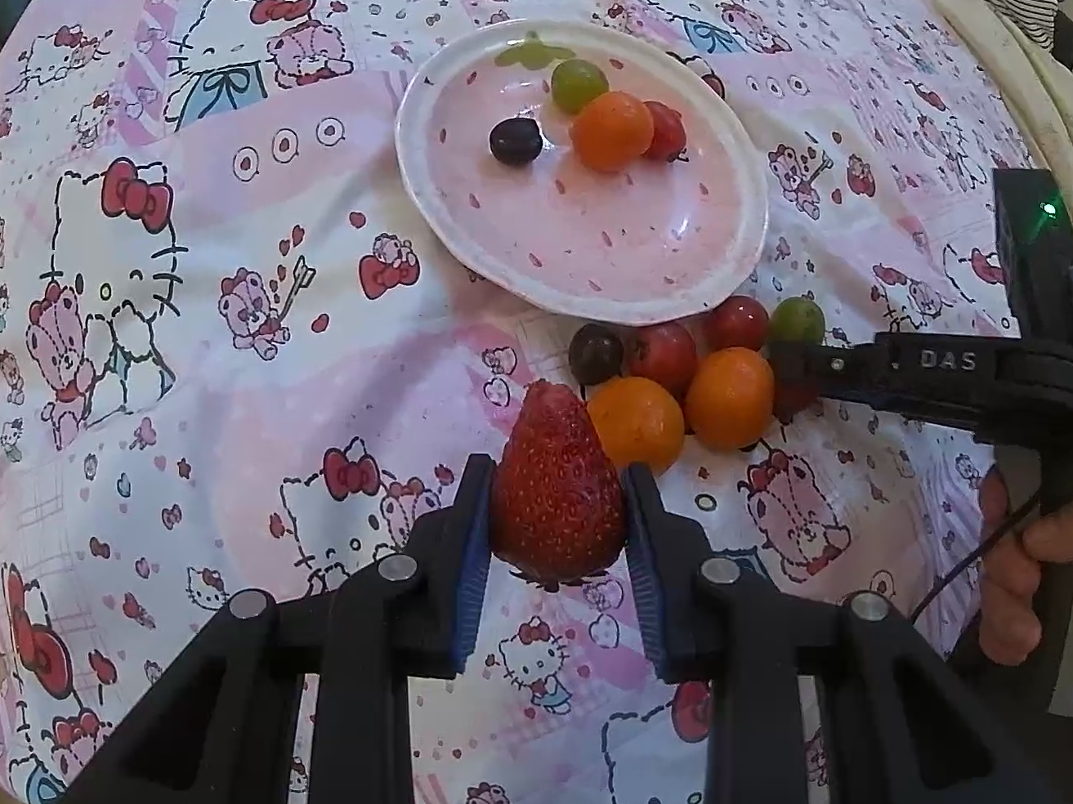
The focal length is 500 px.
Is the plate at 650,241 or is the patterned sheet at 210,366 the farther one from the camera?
the plate
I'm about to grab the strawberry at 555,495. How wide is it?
2.7 cm
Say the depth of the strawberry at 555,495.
9.8 cm
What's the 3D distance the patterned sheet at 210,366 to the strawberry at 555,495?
16.2 cm
